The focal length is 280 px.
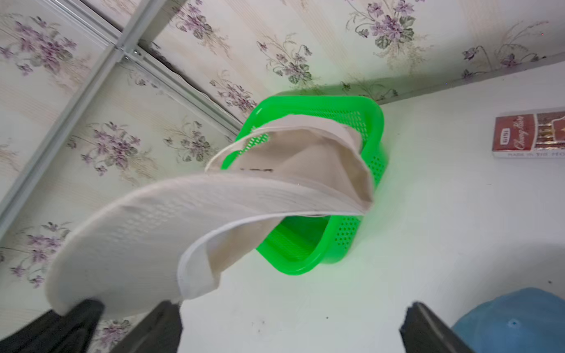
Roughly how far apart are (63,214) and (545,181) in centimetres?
81.1

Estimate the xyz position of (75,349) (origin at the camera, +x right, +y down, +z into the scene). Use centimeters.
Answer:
(-11.9, 9.2, 16.6)

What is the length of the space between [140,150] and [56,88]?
20.2 cm

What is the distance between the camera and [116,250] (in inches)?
5.61

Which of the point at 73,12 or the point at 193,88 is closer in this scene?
the point at 73,12

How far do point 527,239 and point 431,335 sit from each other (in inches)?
12.11

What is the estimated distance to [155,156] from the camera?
0.719 meters

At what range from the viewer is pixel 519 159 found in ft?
1.066

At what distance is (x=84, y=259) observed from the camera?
139 mm

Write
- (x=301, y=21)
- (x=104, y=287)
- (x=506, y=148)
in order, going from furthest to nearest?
(x=301, y=21) > (x=506, y=148) > (x=104, y=287)

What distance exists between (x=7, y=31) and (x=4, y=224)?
347 mm

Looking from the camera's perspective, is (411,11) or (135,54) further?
(135,54)

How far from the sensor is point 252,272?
1.856 feet

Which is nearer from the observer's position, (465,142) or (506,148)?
(506,148)

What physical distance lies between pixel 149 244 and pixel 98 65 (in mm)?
630

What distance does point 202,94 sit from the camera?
0.772m

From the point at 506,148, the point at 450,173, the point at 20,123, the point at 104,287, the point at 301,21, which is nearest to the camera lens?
the point at 104,287

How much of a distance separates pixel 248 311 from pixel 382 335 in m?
0.263

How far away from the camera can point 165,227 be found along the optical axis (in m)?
0.142

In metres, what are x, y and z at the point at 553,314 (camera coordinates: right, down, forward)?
(0.205, 0.097, 0.213)

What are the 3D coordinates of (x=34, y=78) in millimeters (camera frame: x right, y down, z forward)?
(-507, -188, 560)

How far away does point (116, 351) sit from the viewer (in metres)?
0.070

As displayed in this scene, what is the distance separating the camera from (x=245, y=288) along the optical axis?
562 millimetres
